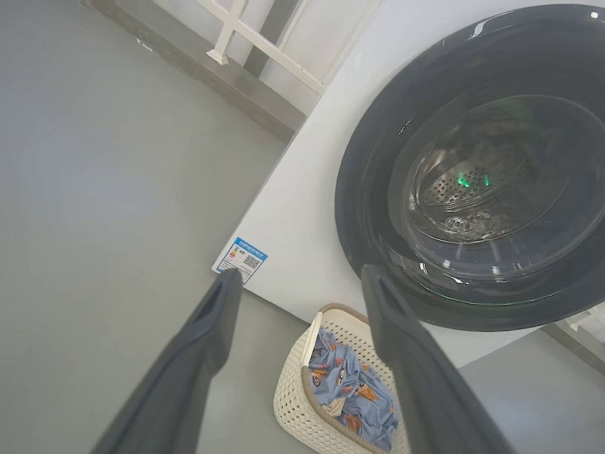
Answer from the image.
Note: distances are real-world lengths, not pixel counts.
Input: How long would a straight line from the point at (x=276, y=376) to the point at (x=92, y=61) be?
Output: 97.6 centimetres
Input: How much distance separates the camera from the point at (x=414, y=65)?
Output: 34.5 centimetres
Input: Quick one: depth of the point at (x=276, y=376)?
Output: 57.8 centimetres
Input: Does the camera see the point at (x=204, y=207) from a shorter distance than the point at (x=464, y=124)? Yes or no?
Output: no
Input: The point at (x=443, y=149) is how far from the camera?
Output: 44.7 centimetres
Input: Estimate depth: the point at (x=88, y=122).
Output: 72.0 centimetres
